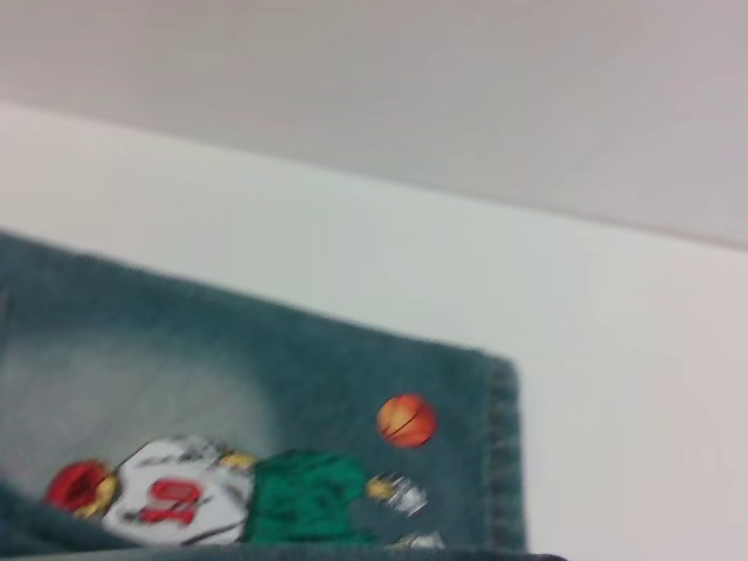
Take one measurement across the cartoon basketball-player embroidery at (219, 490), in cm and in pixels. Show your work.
True size ≈ 15.8 cm
Edges: (48, 490), (422, 490)
Size in the image = 422 - 48 = 374 px
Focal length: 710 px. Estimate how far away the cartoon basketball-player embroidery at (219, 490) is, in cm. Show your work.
Distance = focal length × true size / size in the image = 710 × 15.8 / 374 = 30.0 cm
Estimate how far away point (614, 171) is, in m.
0.433
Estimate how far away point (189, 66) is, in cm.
42.0
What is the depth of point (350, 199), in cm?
44.5
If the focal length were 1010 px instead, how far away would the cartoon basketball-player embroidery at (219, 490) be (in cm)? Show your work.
Distance = focal length × true size / size in the image = 1010 × 15.8 / 374 = 42.7 cm
